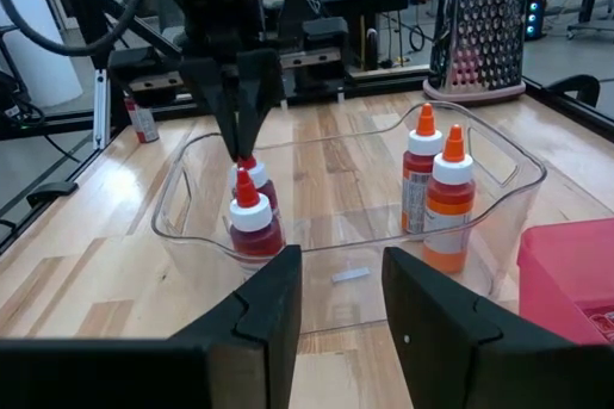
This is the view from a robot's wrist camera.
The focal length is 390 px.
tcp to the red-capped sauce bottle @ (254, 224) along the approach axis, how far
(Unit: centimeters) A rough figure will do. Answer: 13
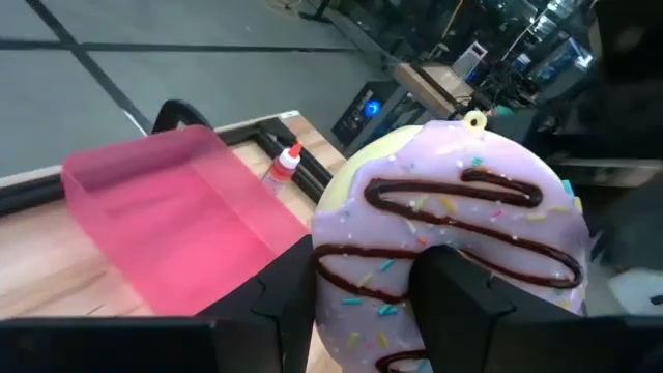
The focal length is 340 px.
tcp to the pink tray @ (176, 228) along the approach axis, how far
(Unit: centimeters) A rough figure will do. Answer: 27
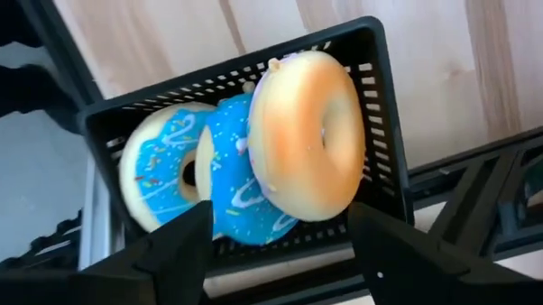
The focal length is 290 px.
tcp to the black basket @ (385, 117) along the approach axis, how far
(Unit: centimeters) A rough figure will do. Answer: 5
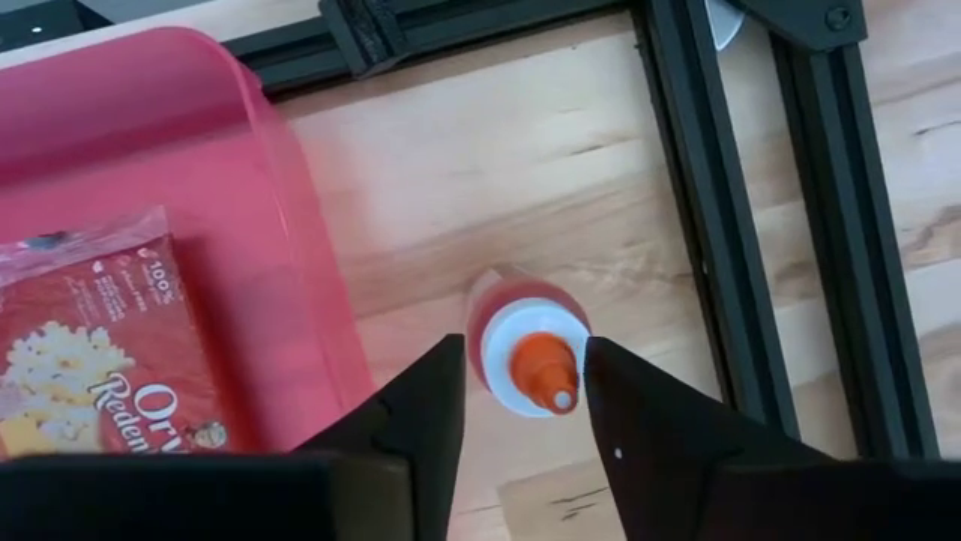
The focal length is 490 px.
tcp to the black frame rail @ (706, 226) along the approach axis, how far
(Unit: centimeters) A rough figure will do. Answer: 10
